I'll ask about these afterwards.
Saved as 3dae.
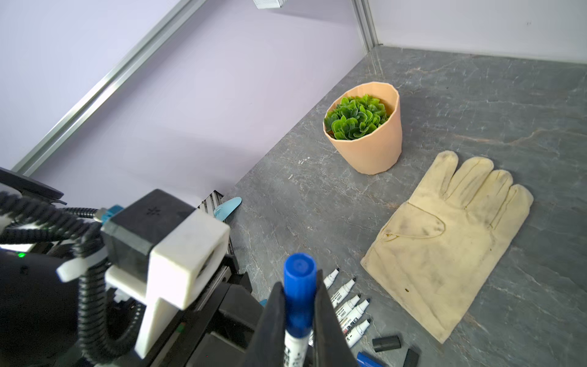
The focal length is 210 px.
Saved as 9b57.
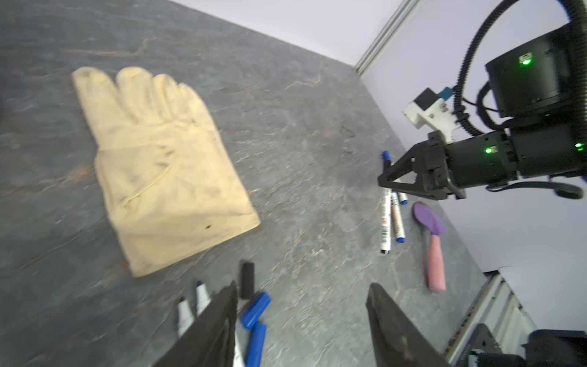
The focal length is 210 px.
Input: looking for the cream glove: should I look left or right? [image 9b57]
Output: left
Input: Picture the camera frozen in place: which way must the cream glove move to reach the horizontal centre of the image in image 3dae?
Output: left
